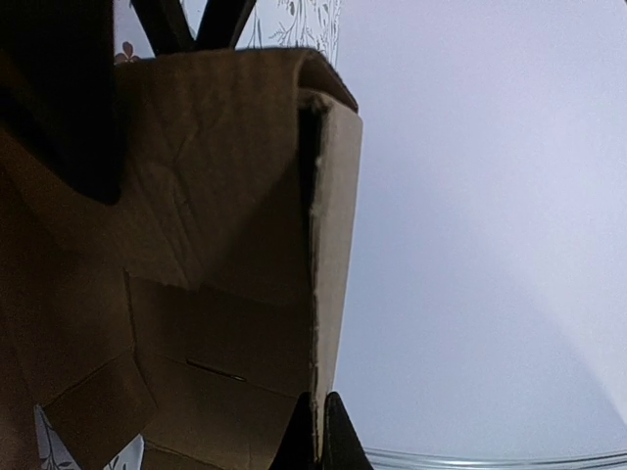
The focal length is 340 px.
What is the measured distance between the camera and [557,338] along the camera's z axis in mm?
476

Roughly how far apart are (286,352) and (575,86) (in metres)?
0.608

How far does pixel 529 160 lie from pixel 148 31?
548 mm

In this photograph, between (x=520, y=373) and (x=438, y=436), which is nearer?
(x=520, y=373)

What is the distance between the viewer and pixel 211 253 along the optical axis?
7.4cm

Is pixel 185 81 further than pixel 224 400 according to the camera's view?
No

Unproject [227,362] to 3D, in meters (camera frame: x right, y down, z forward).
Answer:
(-0.039, 0.058, 0.139)

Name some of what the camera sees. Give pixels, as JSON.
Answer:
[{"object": "upright panel", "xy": [333, 225]}]

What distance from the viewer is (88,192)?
0.188ft

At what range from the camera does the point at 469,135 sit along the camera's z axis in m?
0.473

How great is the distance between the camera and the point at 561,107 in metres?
0.422

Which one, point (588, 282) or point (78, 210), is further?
point (588, 282)

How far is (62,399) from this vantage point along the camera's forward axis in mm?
96

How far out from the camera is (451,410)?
54.4cm

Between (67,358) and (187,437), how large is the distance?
86 mm

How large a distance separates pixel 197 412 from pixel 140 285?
0.072m

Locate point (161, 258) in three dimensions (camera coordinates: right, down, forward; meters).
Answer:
(-0.040, 0.007, 0.081)

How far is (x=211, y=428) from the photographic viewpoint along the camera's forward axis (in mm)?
149
